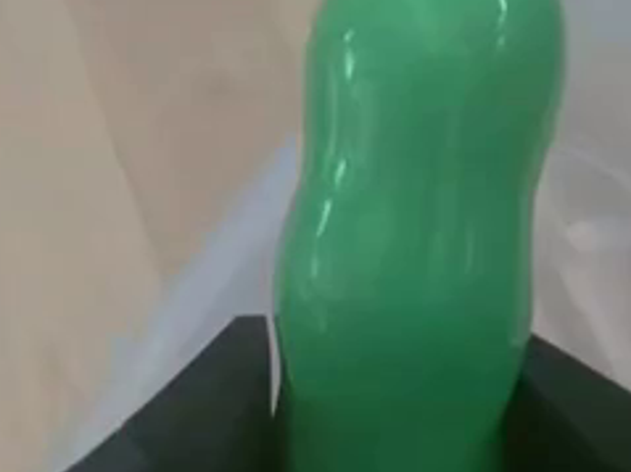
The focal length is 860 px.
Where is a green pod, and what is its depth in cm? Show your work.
Position in the image: (439, 30)
Edges: (278, 256), (530, 282)
Apparent span = √((530 - 278)² + (282 - 256)²) = 253 px
Actual span ≈ 2.6 cm
Depth = focal length × actual span / apparent span = 860 × 2.6 / 253 = 8.8 cm
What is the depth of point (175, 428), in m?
0.075
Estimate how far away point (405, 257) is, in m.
0.084
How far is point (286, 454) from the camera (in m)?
0.092
